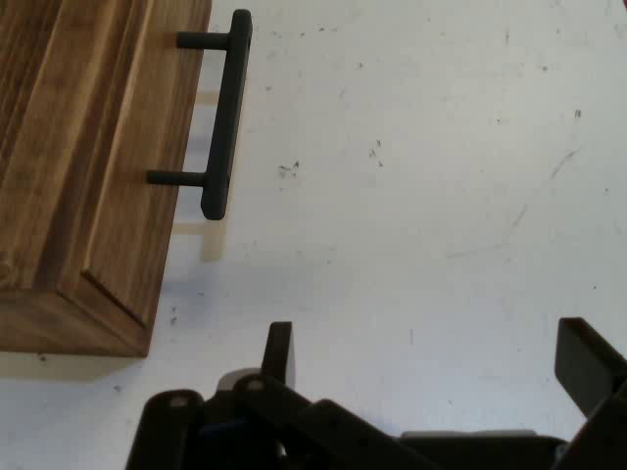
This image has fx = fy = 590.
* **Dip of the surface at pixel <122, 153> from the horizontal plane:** 89°
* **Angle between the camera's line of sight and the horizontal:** 63°
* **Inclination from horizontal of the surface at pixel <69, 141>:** 10°
